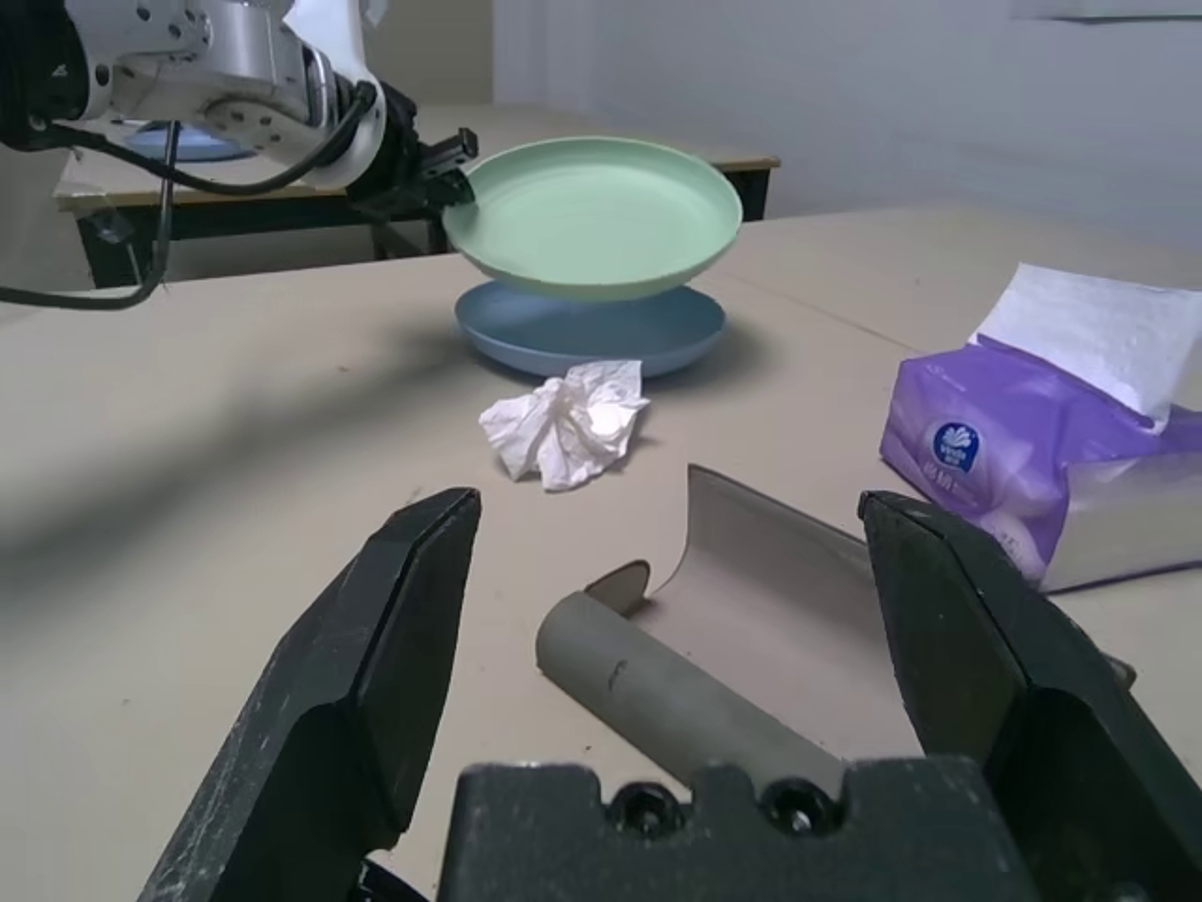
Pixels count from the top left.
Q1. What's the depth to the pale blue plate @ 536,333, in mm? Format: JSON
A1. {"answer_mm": 536}

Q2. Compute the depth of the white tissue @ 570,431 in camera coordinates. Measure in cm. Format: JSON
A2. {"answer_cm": 37.4}

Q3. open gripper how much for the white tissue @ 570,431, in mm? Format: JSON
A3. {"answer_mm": 54}

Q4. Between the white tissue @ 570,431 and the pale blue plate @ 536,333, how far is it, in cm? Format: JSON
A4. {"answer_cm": 18.0}

